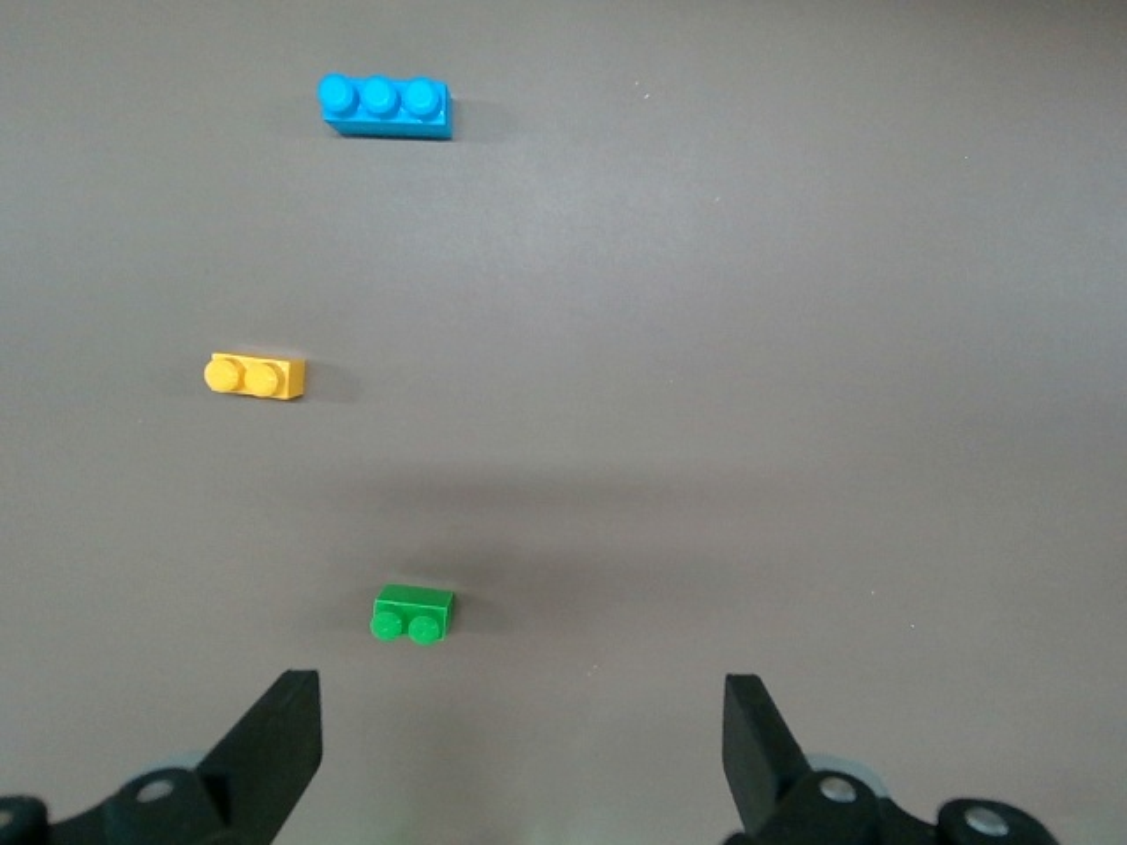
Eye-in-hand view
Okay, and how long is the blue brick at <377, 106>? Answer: 97 mm
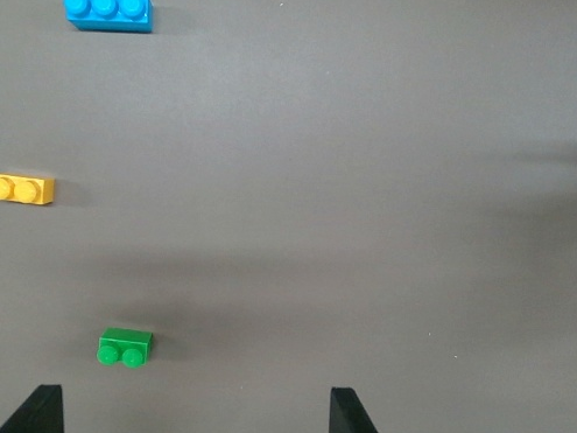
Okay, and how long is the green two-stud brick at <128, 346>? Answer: 66 mm
